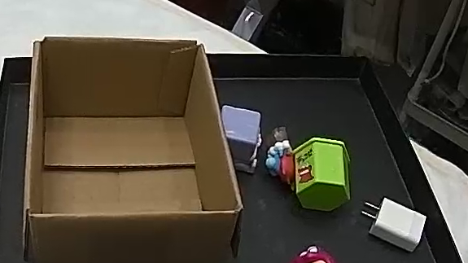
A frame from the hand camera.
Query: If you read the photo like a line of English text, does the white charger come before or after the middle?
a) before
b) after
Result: b
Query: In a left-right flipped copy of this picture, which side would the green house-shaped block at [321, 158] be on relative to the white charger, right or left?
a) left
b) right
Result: b
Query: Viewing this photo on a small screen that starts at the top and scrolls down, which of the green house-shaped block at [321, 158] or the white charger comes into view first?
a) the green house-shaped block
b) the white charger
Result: a
